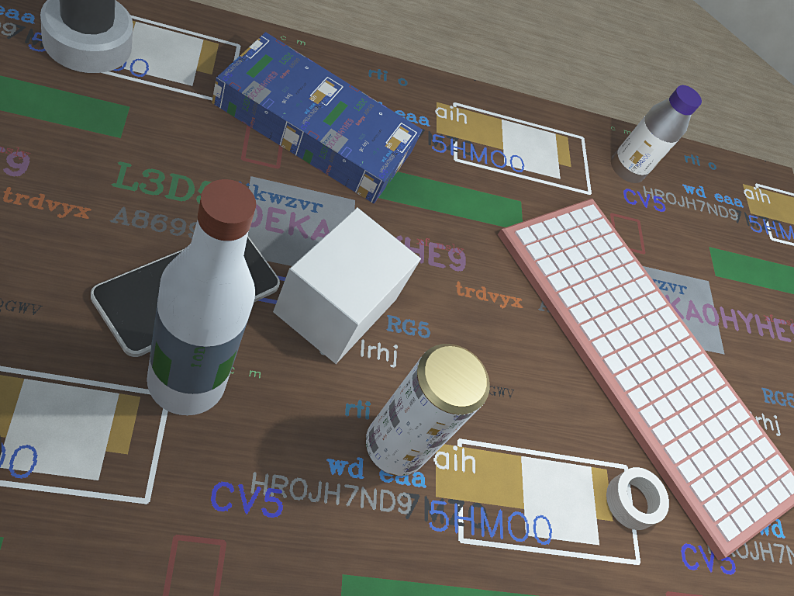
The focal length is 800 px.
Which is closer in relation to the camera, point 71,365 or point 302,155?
point 71,365

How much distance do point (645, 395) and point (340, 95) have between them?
41.0 centimetres

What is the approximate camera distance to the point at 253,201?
0.45 m

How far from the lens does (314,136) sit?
2.457 feet

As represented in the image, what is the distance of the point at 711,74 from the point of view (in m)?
2.71

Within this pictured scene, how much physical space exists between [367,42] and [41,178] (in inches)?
66.69

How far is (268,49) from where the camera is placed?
78.9 centimetres

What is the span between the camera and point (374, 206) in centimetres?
77.6

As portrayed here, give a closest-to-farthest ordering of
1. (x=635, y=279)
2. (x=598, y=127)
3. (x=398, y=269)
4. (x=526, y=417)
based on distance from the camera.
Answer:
(x=398, y=269) < (x=526, y=417) < (x=635, y=279) < (x=598, y=127)

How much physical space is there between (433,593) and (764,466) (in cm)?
34.9

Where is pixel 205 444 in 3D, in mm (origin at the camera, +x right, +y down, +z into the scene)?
(-144, 110, 604)

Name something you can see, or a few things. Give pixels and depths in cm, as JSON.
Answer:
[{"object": "box", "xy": [344, 284], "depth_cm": 63.2}]

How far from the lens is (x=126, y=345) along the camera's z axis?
0.61 meters

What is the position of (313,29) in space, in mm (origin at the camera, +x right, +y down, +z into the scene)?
(-229, -737, 2197)

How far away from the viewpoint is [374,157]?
0.76m

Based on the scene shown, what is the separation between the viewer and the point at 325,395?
25.82 inches

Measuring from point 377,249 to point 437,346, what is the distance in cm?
13.6

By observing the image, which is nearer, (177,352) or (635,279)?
(177,352)
